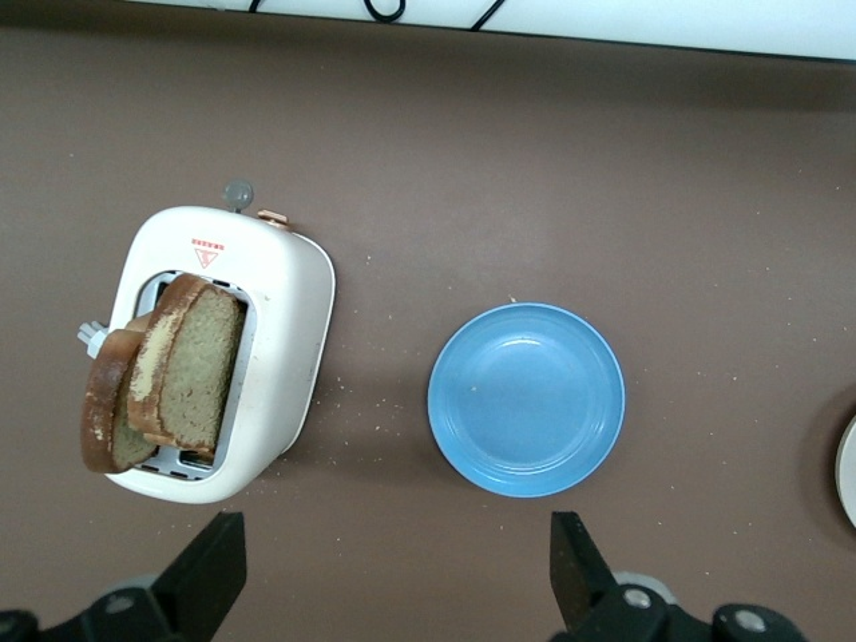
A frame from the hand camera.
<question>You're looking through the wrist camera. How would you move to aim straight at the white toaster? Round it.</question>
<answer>10 cm left and 8 cm up, roughly.</answer>
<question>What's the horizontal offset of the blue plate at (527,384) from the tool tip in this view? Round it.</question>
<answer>Close to 11 cm right.</answer>
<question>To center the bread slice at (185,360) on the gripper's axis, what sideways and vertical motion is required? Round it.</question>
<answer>Go 14 cm left and 3 cm up.</answer>
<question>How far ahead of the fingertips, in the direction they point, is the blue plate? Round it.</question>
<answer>37 cm or so.</answer>
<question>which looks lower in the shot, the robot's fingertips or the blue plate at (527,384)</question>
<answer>In the shot, the robot's fingertips appear lower than the blue plate at (527,384).</answer>
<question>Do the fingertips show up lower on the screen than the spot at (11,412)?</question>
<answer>Yes.</answer>
